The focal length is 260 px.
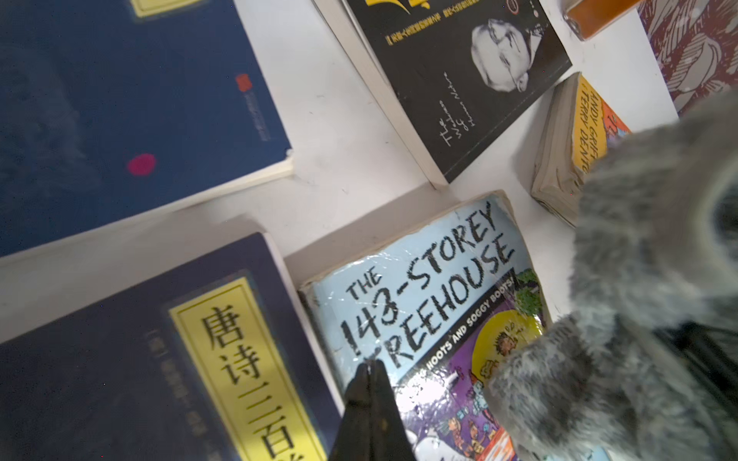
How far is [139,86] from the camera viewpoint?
0.111 m

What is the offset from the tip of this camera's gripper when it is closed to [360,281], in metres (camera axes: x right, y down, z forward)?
(-0.004, -0.025, 0.034)

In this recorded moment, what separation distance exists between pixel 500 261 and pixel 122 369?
18.5 centimetres

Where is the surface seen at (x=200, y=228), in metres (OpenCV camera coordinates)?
(-0.082, 0.001, 0.125)

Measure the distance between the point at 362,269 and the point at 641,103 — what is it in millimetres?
435

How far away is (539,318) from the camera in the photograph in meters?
0.170

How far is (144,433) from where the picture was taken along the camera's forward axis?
9.2 cm

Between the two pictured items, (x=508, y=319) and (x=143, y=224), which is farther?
(x=508, y=319)

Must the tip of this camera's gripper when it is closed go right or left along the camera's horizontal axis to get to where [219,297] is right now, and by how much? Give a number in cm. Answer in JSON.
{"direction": "left", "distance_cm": 5.9}

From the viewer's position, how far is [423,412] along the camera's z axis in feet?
0.435

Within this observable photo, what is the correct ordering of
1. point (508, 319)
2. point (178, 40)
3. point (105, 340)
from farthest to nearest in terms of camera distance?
point (508, 319), point (178, 40), point (105, 340)

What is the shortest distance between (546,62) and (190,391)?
33.4 centimetres

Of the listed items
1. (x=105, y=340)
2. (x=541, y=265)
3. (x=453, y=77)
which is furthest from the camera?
(x=541, y=265)

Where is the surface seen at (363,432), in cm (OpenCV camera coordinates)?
(-0.1, 4.9, 6.5)

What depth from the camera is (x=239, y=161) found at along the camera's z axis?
4.64 inches

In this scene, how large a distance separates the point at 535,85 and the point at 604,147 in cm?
8.2

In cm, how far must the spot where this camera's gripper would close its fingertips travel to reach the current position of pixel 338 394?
3.2

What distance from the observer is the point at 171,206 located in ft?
0.376

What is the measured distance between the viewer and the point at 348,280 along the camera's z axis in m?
0.128

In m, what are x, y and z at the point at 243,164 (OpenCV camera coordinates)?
(-0.057, -0.026, 0.118)

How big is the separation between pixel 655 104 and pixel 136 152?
1.800 feet

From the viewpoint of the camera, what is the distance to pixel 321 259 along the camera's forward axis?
0.145 m

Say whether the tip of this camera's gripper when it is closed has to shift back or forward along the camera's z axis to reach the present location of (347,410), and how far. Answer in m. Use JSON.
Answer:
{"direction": "back", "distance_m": 0.024}

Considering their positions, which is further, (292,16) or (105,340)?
(292,16)

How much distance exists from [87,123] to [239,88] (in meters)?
0.061

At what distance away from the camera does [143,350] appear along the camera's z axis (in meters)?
0.093

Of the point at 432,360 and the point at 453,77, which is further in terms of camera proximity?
the point at 453,77
